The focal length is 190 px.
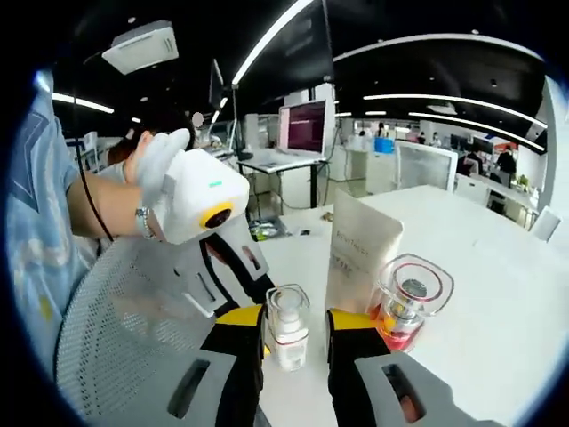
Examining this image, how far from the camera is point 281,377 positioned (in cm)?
15.7

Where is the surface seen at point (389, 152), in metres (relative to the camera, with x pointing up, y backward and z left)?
(1.128, -2.631, -1.516)

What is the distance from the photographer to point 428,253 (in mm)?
348

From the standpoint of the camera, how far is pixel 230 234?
16.8 cm

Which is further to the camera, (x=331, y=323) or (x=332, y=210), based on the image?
(x=332, y=210)

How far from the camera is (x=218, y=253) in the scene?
0.178 m

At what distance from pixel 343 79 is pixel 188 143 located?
462.4 cm

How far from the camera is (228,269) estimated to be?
33.9 cm

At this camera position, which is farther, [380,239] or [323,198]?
[323,198]

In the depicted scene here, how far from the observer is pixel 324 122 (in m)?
0.639

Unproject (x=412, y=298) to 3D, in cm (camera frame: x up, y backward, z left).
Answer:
(-3.5, -7.0, -5.4)

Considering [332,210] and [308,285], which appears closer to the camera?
[308,285]

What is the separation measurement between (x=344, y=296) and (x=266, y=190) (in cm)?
278.1

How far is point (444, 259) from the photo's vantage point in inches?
12.74

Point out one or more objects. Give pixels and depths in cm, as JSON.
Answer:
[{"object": "tall white REVITALIFT tube", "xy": [360, 258], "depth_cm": 11.0}]

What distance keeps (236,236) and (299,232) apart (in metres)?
0.293

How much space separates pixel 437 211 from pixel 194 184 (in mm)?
769

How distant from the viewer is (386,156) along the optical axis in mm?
2529
